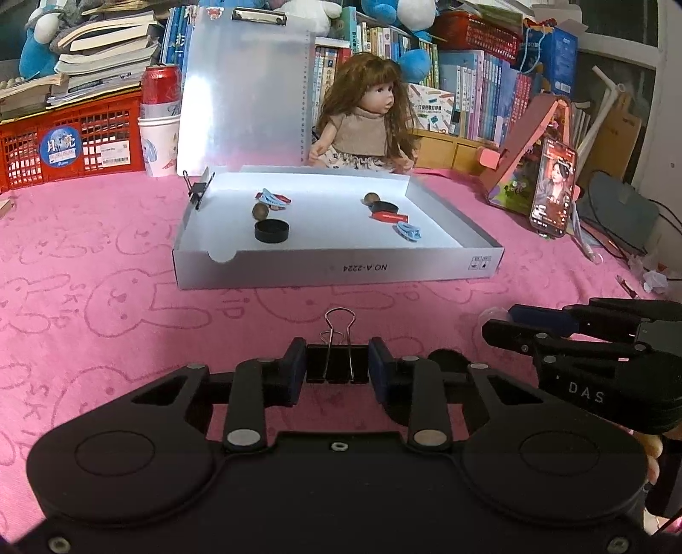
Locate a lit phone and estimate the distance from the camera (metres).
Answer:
(552,187), 0.444 metres

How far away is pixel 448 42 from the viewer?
0.607 m

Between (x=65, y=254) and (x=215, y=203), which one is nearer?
(x=65, y=254)

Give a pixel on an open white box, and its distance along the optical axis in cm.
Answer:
(341,269), 25.2 cm

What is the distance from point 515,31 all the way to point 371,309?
0.788 m

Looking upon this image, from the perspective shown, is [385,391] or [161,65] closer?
[385,391]

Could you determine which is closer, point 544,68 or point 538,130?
point 538,130

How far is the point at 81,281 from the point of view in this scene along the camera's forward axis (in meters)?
0.208

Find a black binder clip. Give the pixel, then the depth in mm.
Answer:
(317, 362), 136 mm

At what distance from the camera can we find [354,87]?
45.7cm

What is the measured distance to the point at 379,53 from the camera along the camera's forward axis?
56.4 cm

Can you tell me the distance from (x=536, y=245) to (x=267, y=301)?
0.404m

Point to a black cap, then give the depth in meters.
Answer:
[271, 230], 0.307 meters

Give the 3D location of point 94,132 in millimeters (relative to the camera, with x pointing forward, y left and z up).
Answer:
(402, 435, 241)

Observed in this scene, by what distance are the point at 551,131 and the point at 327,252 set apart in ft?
1.659

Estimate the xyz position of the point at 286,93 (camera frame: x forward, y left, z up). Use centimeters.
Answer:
(48.4, 9.1, 30.0)

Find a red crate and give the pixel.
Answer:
(68,144)

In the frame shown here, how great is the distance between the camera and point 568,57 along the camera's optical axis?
559mm

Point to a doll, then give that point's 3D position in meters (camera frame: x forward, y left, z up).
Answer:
(366,128), at (0.514, -0.048, 0.243)

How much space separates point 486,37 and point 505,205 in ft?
1.461

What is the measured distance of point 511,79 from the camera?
62.4cm

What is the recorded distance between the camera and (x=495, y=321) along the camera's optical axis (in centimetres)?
19.8

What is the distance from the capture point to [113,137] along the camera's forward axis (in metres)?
0.424
